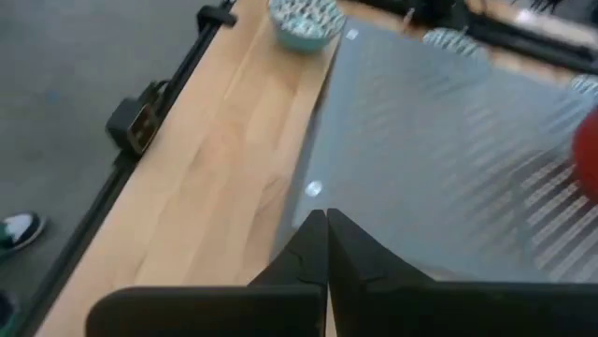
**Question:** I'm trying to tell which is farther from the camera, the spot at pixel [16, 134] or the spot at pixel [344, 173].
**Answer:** The spot at pixel [16, 134].

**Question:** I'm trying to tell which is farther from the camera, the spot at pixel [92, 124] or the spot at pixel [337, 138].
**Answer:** The spot at pixel [92, 124].

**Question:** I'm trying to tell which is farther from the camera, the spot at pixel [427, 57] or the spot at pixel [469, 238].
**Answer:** The spot at pixel [427, 57].

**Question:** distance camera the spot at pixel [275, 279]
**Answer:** Around 60 mm.

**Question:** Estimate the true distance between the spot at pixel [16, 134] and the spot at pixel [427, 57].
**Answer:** Around 1562 mm.

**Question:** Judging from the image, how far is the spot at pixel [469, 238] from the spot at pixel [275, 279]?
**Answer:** Around 196 mm.

